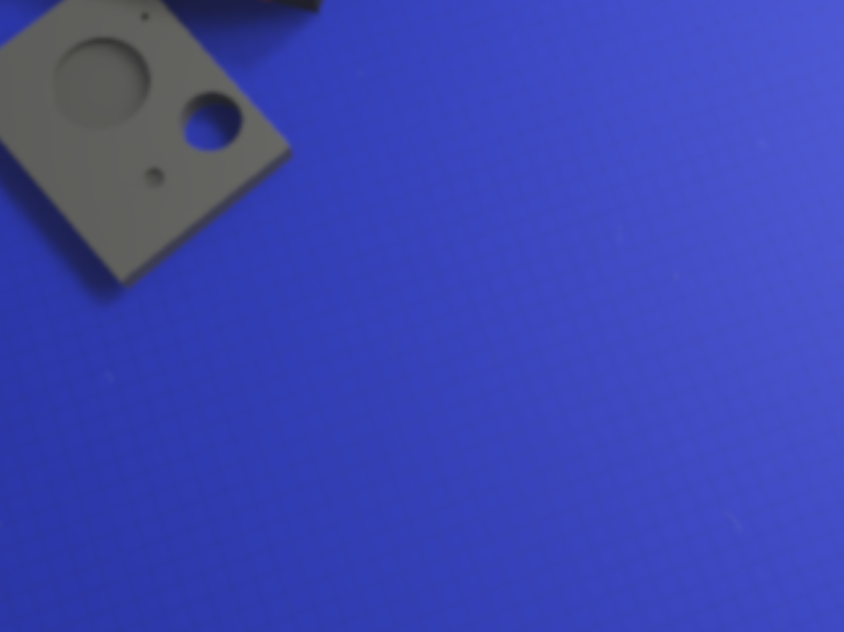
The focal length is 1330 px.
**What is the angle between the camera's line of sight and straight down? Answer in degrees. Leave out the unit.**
13

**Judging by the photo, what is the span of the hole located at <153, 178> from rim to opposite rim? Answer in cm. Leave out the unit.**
1

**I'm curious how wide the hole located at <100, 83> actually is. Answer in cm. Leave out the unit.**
5

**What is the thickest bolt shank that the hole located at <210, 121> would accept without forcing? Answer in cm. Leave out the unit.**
3

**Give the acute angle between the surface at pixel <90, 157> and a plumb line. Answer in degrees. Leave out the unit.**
90

